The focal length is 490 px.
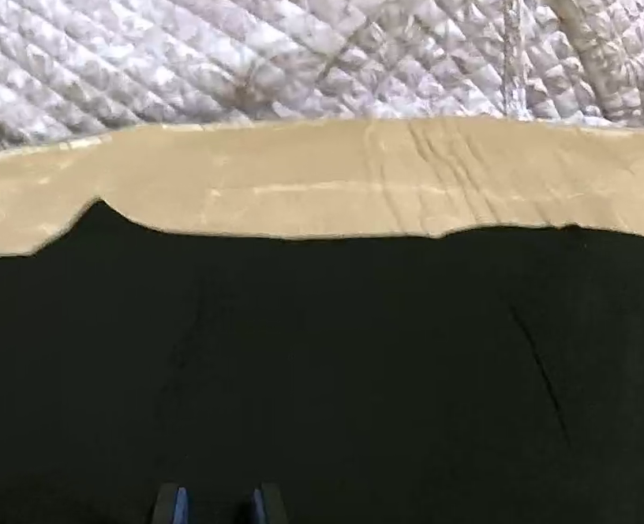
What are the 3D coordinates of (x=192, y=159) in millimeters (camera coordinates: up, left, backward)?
(90, 105, -397)

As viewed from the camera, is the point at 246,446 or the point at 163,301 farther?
the point at 163,301

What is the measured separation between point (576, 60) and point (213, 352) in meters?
0.538

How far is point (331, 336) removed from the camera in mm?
174

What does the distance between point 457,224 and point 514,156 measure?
13.7 centimetres

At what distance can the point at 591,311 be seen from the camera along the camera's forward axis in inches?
6.93

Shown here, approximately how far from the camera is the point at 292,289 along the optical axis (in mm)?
200

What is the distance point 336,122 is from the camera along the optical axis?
18.03 inches

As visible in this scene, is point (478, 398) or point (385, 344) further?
point (385, 344)

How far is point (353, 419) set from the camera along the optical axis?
14.3 centimetres

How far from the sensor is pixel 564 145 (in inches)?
15.50

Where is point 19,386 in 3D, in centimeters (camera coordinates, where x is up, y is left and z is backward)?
(-4.4, 11.6, -15.6)

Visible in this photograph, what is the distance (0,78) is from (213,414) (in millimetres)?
562

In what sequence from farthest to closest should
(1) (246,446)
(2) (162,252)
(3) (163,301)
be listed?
1. (2) (162,252)
2. (3) (163,301)
3. (1) (246,446)

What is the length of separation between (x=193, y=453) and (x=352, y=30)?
1.483 feet

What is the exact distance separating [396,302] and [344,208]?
123mm

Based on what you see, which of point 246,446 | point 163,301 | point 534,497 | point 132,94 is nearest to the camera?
point 534,497

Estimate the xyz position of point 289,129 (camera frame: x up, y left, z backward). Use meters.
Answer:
(0.125, 0.026, -0.447)

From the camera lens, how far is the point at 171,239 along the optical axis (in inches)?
9.31

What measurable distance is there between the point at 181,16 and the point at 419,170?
321mm

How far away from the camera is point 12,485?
0.119 metres

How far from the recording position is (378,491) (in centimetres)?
12.3

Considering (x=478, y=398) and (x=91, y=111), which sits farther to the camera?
(x=91, y=111)
